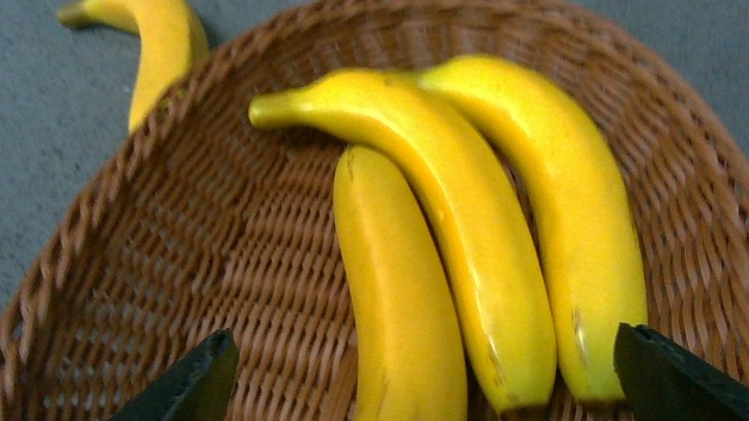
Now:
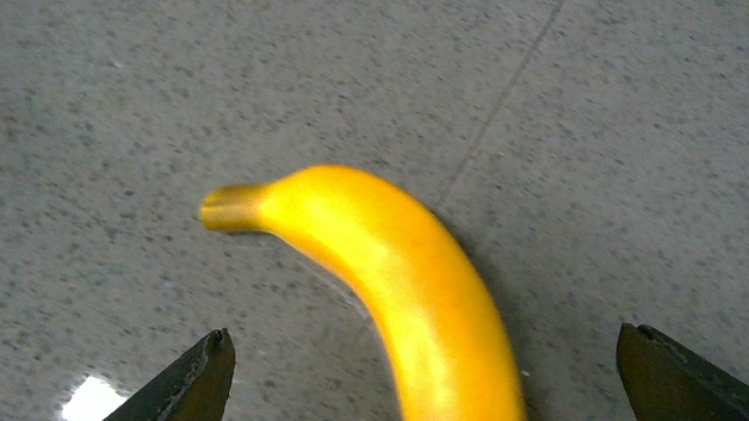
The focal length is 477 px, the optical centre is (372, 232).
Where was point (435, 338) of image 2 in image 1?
[152, 10]
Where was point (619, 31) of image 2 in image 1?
out of view
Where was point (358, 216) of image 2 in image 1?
out of view
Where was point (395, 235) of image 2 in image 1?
out of view
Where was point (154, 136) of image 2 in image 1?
[34, 4]
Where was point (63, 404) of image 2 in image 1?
out of view
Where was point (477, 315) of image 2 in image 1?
[172, 1]
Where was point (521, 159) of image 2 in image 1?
out of view
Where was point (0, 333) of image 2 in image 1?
out of view
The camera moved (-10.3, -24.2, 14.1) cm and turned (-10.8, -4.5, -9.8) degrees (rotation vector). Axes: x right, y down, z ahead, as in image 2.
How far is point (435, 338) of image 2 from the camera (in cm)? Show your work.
In image 1: (152, 10)
Lens distortion: small
Corrected for the turn = (152, 10) rotated by (10.8, 4.5, 9.8) degrees = (224, -138)
Parallax in y = -138 − 338 = -476 px
Pixels from centre = -138 − 232 = -370 px
Depth = (focal length × move down − pixels from centre × move ahead) ÷ parallax = (477 × (-24.2) − (-370) × 14.1) ÷ (-476) = (-11543.4 − (-5217)) ÷ (-476) = -6326.4 ÷ (-476) = 13.3 cm
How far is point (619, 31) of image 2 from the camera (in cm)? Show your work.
In image 1: out of view, so can't triangulate
Depth ≈ 20.9 cm
